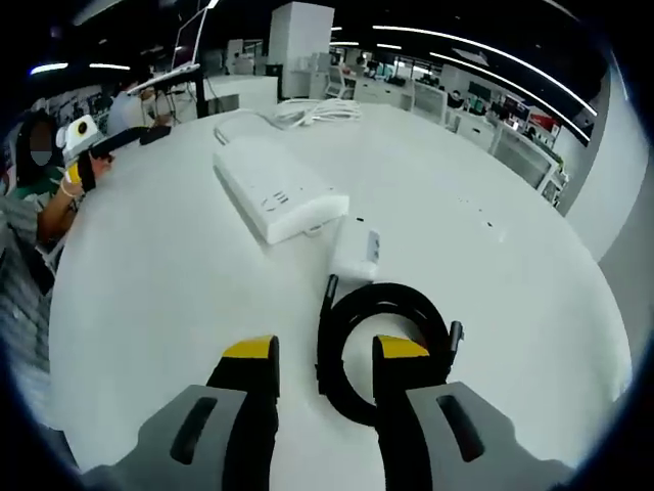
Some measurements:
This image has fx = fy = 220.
[request] which is deeper pixel (477, 105) or the white charger @ (357, 252)
[a] the white charger @ (357, 252)
[b] pixel (477, 105)
[reply] [b]
[request] what is distance between pixel (477, 105) and the white charger @ (357, 252)
[a] 498 cm
[b] 1009 cm
[reply] [a]
[request] Tell me how far into the scene pixel (465, 127) sits, measured from the camera.
[a] 690 cm
[b] 418 cm
[c] 154 cm
[d] 254 cm
[reply] [c]
[request] depth from camera for the power strip @ (275, 189)
[a] 9 cm
[b] 20 cm
[c] 2 cm
[d] 4 cm
[reply] [b]
[request] Checking: how far is pixel (461, 349) from my camera right now?
[a] 21 cm
[b] 14 cm
[reply] [b]
